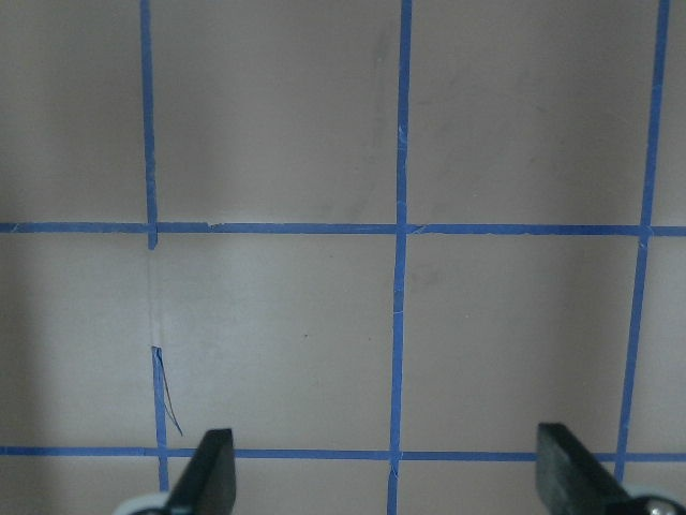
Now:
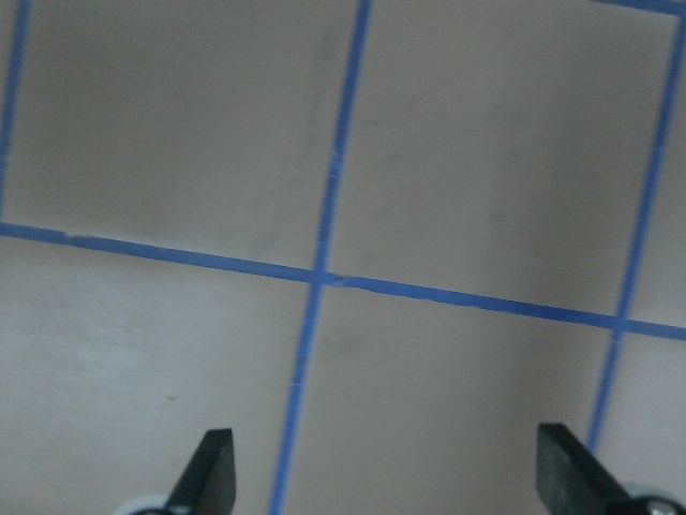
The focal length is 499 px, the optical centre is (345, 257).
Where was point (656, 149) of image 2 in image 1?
[657, 86]
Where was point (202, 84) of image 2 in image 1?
[293, 94]
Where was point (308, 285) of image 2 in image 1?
[395, 236]
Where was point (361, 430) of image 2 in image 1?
[450, 341]
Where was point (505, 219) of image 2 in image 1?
[542, 161]
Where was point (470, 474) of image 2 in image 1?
[538, 363]
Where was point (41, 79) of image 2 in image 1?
[173, 111]
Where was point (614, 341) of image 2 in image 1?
[643, 246]
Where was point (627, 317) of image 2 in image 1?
[651, 224]
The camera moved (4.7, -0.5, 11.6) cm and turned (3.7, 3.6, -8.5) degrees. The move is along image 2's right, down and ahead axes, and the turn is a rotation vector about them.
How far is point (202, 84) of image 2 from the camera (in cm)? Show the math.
Same point in image 1: (293, 94)
Lens distortion: small
Without the rotation = (293, 94) rotated by (-3.7, -3.6, 8.5) degrees = (285, 120)
Parallax in x = 285 - 202 = 83 px
Pixels from centre = 285 - 345 = -60 px
Depth = (focal length * move right - pixels from centre * move ahead) / parallax = (499 * 4.7 - (-60) * 11.6) / 83 = (2345.3 - (-696)) / 83 = 3041.3 / 83 = 36.6 cm
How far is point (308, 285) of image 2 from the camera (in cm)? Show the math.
Same point in image 1: (395, 236)
Lens distortion: small
Without the rotation = (395, 236) rotated by (-3.7, -3.6, 8.5) degrees = (364, 273)
Parallax in x = 364 - 308 = 56 px
Pixels from centre = 364 - 345 = 19 px
Depth = (focal length * move right - pixels from centre * move ahead) / parallax = (499 * 4.7 - 19 * 11.6) / 56 = (2345.3 - 220.4) / 56 = 2124.9 / 56 = 37.9 cm
